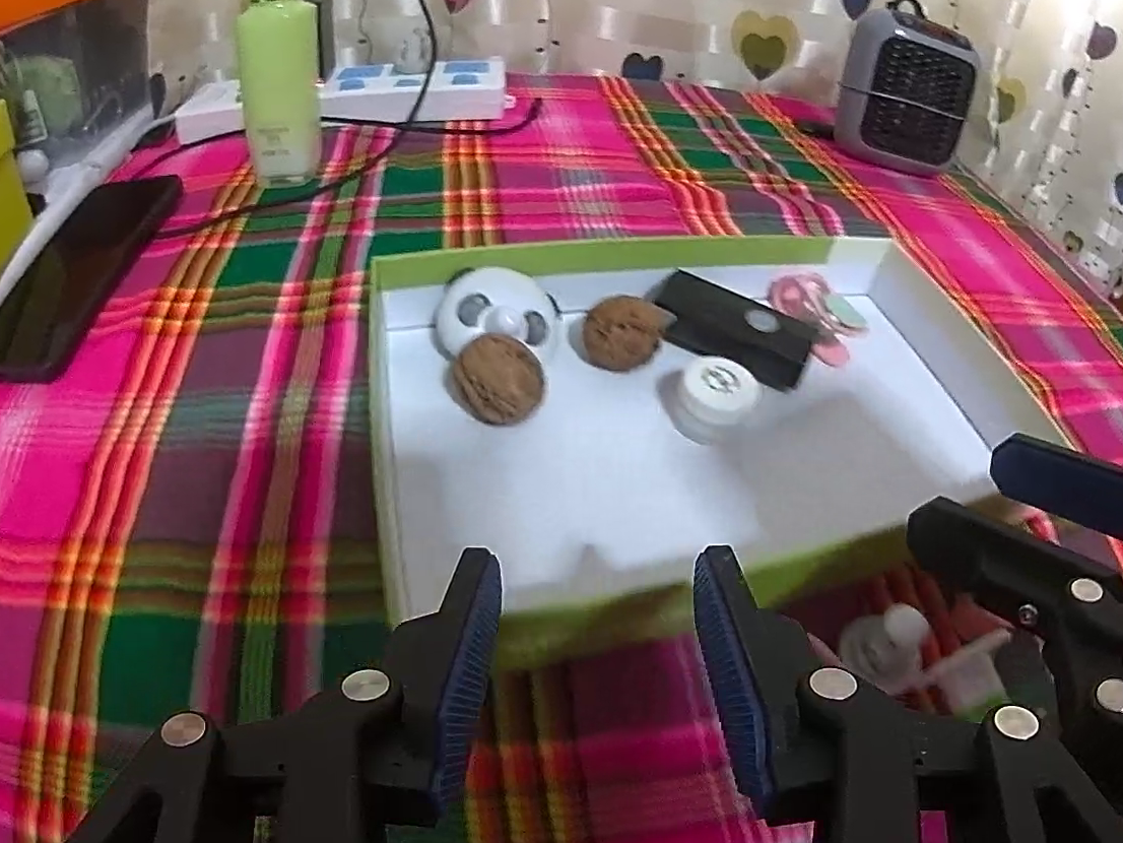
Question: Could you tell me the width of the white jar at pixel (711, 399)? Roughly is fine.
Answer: I'd estimate 3 cm.

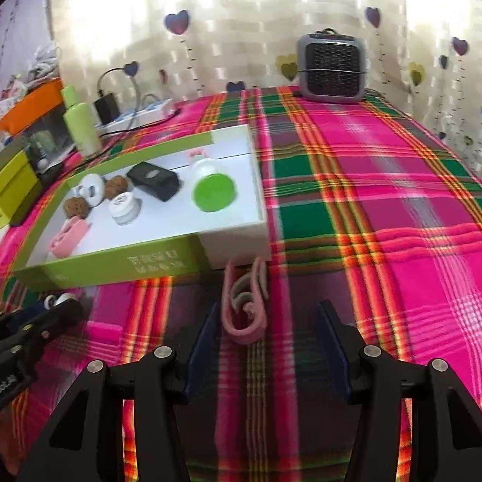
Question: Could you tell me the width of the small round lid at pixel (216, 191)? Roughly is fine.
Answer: I'd estimate 3 cm.

